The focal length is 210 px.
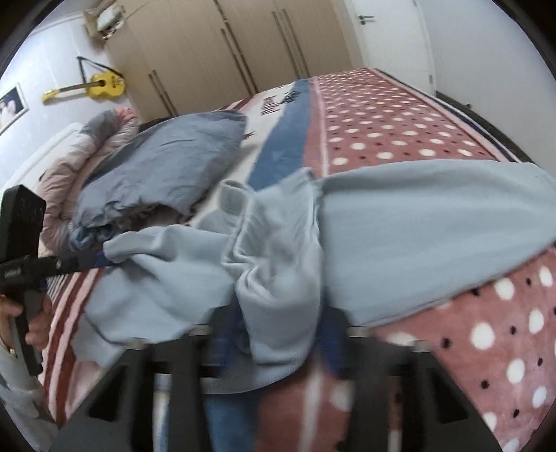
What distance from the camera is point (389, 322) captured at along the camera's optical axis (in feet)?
0.360

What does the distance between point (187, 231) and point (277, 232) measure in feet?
0.279

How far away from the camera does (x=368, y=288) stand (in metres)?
0.127

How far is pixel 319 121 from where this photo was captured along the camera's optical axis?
374 millimetres

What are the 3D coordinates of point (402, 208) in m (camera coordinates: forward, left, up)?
(0.155, -0.105, 0.024)

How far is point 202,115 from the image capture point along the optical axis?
1.049 feet

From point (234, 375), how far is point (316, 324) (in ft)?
0.194

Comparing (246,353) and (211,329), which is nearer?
(211,329)

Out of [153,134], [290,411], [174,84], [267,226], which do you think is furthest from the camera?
[174,84]

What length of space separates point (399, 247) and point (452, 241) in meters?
0.046

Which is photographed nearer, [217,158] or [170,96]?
[217,158]

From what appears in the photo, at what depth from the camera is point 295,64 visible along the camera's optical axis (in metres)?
1.322

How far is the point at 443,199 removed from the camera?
141mm

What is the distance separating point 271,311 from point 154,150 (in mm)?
357

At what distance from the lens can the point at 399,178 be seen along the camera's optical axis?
16.7 cm

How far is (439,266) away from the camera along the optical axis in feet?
0.373

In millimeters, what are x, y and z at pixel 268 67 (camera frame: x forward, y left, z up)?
(1365, 68, 1388)
